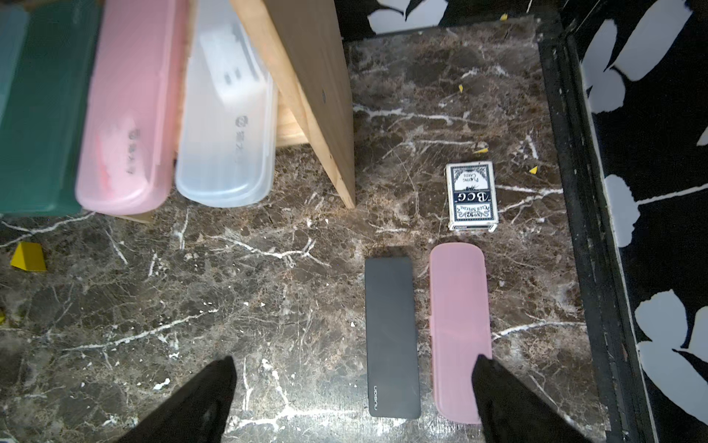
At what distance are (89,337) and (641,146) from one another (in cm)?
92.2

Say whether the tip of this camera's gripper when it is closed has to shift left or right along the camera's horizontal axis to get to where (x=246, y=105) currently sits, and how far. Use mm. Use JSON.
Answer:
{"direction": "left", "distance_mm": 83}

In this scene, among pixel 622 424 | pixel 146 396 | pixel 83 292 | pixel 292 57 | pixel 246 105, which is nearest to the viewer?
pixel 292 57

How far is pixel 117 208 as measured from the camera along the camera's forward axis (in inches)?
7.91

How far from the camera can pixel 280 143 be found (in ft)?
0.693

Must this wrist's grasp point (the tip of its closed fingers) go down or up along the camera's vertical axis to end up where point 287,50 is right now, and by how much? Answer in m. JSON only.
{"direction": "up", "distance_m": 0.140}

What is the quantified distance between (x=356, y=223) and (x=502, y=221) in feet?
0.727

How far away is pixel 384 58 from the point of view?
45.4 centimetres

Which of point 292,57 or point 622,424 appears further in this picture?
point 622,424

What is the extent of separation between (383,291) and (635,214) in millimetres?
382

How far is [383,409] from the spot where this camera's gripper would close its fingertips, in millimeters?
293

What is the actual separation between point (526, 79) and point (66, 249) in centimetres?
88.5

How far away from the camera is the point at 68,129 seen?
21.3 centimetres

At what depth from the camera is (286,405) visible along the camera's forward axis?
1.205 ft

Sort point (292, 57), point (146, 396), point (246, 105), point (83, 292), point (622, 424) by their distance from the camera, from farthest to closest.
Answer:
point (83, 292), point (146, 396), point (622, 424), point (246, 105), point (292, 57)

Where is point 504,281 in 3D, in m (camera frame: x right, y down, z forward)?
(0.223, 0.073, 0.359)

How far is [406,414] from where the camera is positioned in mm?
324

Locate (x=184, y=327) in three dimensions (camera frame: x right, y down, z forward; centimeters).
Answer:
(-27.8, 15.6, 41.5)

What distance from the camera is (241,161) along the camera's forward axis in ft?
0.613

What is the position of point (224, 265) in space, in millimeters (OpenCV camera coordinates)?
(-217, 61, 425)

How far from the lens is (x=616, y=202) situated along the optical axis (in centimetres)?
38.8

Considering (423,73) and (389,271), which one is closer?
(389,271)

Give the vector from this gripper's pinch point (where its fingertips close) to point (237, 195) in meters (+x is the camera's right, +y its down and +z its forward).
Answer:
(-0.085, -0.073, 0.090)

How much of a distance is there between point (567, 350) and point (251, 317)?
45.6cm

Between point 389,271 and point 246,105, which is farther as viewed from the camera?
point 389,271

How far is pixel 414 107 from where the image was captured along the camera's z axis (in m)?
0.428

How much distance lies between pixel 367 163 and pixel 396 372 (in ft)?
0.978
